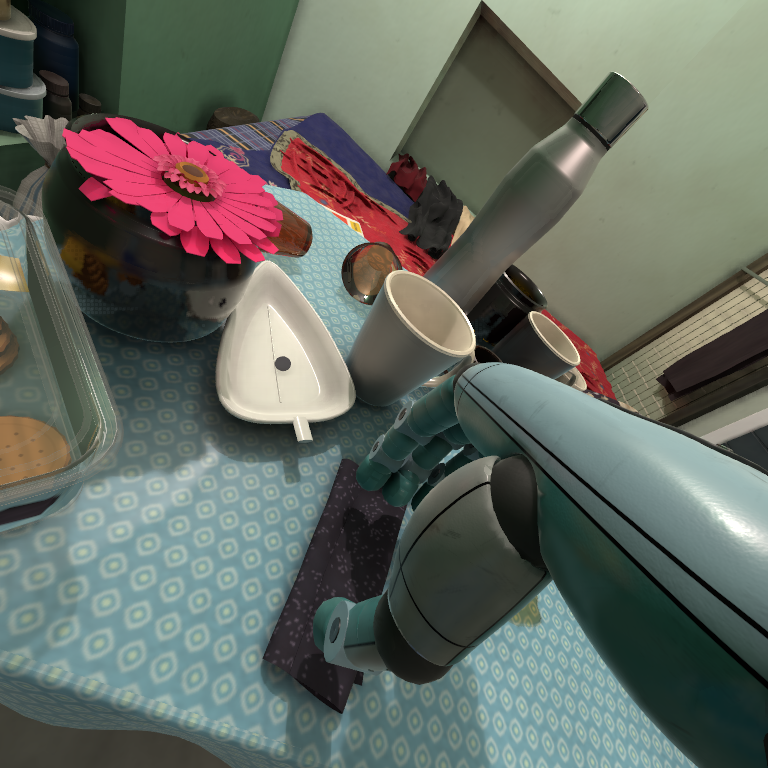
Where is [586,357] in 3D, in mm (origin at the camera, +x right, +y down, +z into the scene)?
(921, -121, 1592)

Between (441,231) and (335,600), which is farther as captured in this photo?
(441,231)

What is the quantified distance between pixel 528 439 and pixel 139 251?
0.612 ft

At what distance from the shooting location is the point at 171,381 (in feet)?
0.71

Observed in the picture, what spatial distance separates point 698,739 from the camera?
0.05 m

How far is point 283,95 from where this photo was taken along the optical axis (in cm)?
135.4

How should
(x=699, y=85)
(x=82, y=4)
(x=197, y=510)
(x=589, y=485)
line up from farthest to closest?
(x=699, y=85) → (x=82, y=4) → (x=197, y=510) → (x=589, y=485)

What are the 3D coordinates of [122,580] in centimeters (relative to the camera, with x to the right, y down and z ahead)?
(-11.4, 8.6, 15.3)

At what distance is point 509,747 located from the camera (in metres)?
0.20

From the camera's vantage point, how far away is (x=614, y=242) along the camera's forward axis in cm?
145.0

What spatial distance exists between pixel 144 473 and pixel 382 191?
139.6 centimetres

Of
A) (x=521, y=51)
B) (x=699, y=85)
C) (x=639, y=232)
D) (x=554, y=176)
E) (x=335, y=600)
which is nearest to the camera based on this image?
(x=335, y=600)

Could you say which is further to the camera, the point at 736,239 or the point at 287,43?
the point at 736,239

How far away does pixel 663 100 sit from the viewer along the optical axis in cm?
116.1

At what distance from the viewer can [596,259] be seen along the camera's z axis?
1504mm

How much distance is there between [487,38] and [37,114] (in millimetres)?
1498

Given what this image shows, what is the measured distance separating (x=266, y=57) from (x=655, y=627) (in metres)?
1.69

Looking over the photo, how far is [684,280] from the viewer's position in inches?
58.59

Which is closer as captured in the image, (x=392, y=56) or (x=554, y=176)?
(x=554, y=176)

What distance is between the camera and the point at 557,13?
108.6 centimetres

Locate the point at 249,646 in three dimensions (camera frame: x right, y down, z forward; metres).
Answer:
(-0.063, 0.123, 0.164)

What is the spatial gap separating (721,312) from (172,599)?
6.426 feet

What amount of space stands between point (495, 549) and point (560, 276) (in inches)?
69.39
